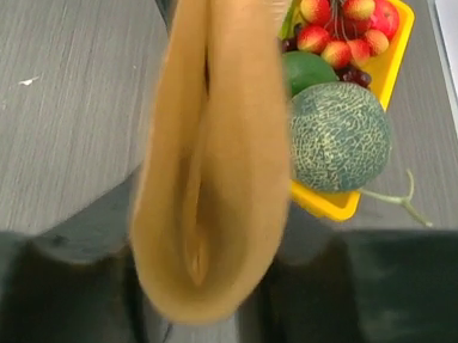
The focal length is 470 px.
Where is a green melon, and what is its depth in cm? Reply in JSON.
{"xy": [340, 126], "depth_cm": 44.8}
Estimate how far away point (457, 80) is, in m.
0.747
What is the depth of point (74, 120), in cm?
53.0
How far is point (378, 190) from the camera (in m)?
0.604
